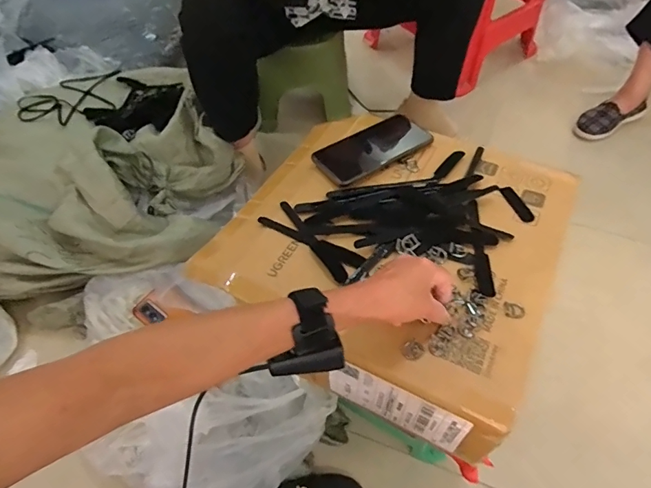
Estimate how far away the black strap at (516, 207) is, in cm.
55.5
